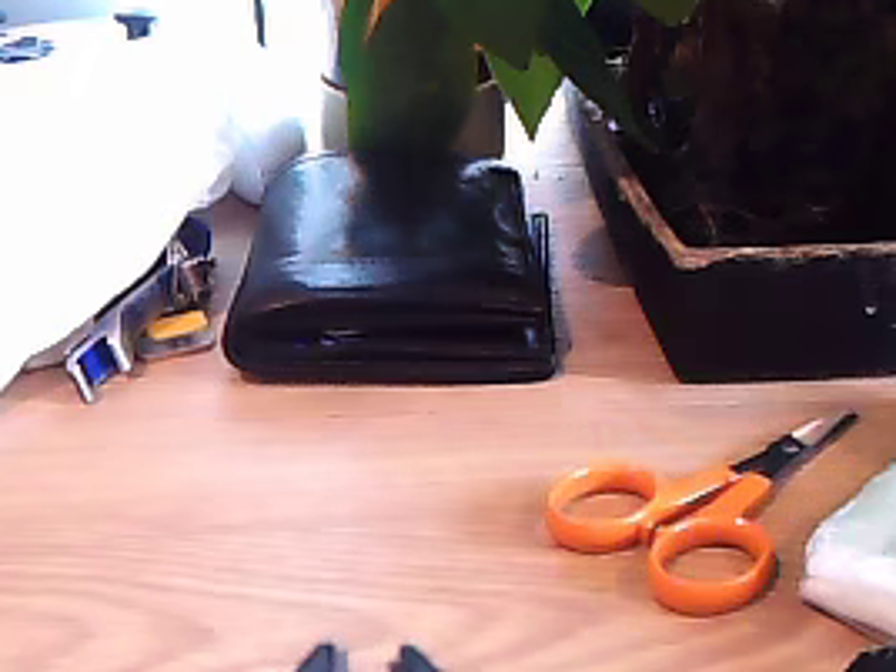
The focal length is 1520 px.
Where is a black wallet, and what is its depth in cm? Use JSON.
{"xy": [392, 265], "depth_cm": 44.0}
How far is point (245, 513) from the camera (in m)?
0.379
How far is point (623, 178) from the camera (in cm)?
45.1
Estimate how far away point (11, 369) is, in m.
0.424
